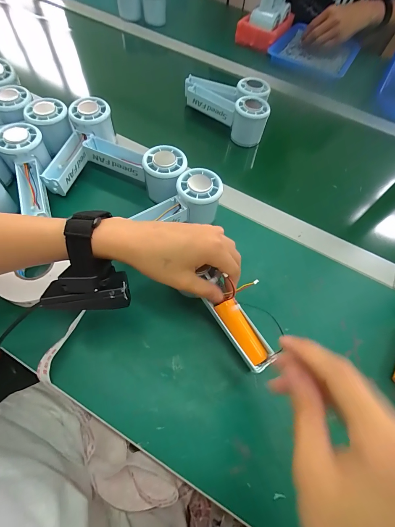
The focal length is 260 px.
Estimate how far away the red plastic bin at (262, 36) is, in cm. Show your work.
Opposite edges: (236, 28), (291, 26)
True size ≈ 13.4 cm
Apparent size = √((291 − 236)² + (28 − 26)²) = 55 px
Depth = focal length × true size / apparent size = 260 × 13.4 / 55 = 63.3 cm
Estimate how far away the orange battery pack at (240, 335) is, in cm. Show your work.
Opposite edges: (223, 301), (262, 363)
True size ≈ 7.5 cm
Apparent size = √((262 − 223)² + (363 − 301)²) = 73 px
Depth = focal length × true size / apparent size = 260 × 7.5 / 73 = 26.7 cm
